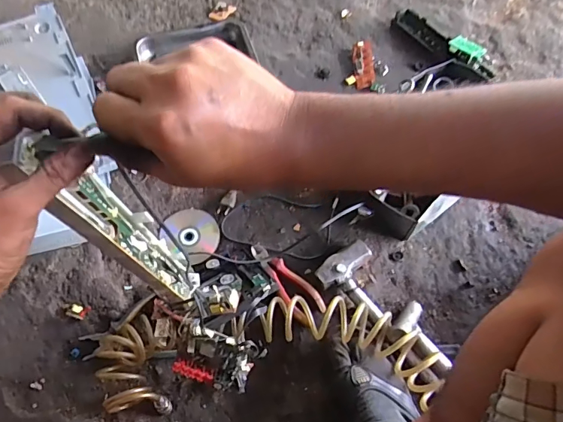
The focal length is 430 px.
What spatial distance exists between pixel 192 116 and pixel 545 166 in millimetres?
200

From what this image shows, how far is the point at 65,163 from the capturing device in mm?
295

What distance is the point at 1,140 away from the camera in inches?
11.14

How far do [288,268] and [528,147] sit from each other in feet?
1.799

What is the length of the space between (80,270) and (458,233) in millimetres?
703

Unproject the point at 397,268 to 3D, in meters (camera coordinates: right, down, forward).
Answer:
(0.207, 0.108, 0.803)

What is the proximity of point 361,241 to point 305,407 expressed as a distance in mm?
301

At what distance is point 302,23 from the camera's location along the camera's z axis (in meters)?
1.085

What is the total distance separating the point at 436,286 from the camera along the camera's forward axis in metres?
0.798

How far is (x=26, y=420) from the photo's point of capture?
0.640 meters

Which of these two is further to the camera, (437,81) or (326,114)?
(437,81)

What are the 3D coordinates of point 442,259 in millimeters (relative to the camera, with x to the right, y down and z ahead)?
(291, 93, 821)

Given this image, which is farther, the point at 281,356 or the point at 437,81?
the point at 437,81

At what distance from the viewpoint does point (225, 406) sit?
0.684 meters

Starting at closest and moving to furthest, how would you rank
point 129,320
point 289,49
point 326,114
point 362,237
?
point 326,114, point 129,320, point 362,237, point 289,49

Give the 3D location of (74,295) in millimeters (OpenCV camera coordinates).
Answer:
(-369, 151, 735)

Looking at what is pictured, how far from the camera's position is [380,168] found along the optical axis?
0.913 ft

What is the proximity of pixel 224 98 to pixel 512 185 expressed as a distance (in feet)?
0.576

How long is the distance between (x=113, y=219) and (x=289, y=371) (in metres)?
0.416

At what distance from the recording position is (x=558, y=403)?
0.271 m

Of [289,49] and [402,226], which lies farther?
[289,49]

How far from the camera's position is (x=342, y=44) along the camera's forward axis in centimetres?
105.8

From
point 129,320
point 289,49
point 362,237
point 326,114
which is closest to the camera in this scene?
point 326,114
